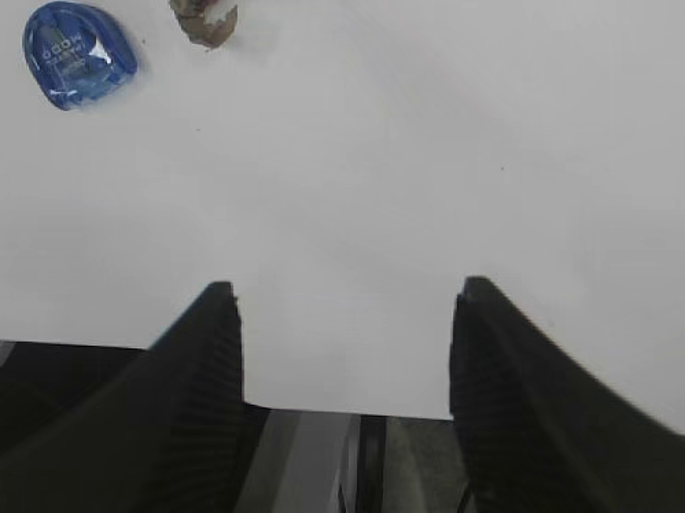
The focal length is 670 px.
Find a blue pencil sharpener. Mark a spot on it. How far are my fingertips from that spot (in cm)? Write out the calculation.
Where the fingertips would meet: pixel (342, 300), depth ≈ 12.1 cm
Blue pencil sharpener: pixel (76, 47), depth ≈ 26.6 cm
Forward = object depth − fingertip depth = 26.6 − 12.1 = 14.5 cm
Right of the fingertips ≈ -10.6 cm
Down from the fingertips ≈ -6.9 cm
Total distance = √(forward² + right² + down²) = √(14.5² + (-10.6)² + (-6.9)²) = 19.2 cm
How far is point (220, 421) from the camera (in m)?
0.101
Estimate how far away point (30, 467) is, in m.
0.067
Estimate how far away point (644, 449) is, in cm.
6.9
